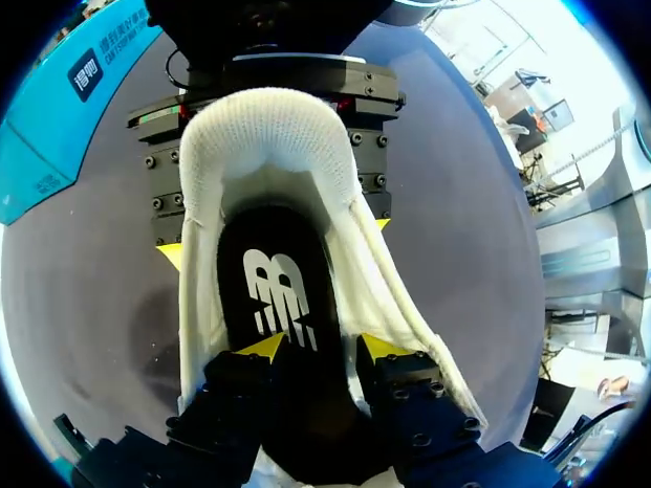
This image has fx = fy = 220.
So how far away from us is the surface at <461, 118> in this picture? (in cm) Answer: I'd say 25.6 centimetres.
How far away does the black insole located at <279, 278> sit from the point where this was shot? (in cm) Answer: Maybe 10.5 centimetres.
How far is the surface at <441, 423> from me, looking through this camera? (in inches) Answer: The camera is 1.7 inches from the surface at <441, 423>.
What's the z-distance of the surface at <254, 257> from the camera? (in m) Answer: The camera is 0.102 metres from the surface at <254, 257>.
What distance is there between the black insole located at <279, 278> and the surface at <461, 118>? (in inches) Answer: My estimate is 13.8 inches.
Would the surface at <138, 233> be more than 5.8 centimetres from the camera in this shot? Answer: Yes
